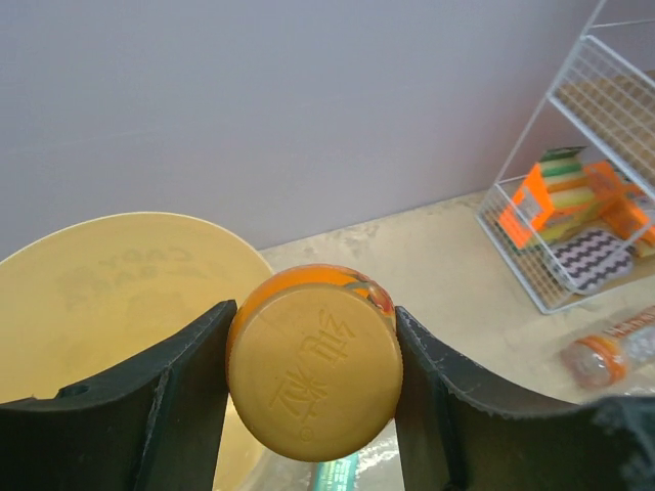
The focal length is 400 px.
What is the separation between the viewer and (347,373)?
4.00 inches

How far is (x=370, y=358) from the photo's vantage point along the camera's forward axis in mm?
102

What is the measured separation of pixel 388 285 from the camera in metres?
0.592

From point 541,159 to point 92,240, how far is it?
0.544 meters

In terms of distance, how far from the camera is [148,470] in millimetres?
74

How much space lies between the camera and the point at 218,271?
1.216 feet

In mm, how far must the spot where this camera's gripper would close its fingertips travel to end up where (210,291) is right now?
287

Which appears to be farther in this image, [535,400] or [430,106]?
[430,106]

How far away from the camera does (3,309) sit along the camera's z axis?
29.3cm

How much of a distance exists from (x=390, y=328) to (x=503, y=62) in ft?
1.675

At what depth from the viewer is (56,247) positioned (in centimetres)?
30.6

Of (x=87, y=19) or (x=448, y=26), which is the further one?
(x=448, y=26)

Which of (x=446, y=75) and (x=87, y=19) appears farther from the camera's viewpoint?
(x=446, y=75)

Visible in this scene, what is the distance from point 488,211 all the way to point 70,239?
23.27 inches

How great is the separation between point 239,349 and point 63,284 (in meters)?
0.307

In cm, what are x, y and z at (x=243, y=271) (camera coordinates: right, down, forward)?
(-7.8, 2.0, 34.3)

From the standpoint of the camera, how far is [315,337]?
102mm

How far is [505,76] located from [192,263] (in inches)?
17.90

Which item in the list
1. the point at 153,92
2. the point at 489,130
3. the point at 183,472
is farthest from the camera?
the point at 489,130

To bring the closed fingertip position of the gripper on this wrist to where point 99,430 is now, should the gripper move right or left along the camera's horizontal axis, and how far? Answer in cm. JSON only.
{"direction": "left", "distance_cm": 2.7}

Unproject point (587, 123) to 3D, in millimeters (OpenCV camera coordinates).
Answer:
(298, -147, 463)

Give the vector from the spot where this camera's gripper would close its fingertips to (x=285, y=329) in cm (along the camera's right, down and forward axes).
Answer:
(-0.4, -0.4, -4.7)

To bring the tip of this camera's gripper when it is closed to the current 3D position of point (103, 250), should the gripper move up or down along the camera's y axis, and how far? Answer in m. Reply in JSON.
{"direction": "up", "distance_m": 0.023}

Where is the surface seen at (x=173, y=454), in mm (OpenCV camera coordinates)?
(-35, 45, 86)

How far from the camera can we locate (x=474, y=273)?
0.620 meters

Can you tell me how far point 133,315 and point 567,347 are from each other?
54.7 centimetres

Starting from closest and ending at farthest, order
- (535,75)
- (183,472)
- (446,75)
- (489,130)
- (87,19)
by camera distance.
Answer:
1. (183,472)
2. (87,19)
3. (446,75)
4. (535,75)
5. (489,130)
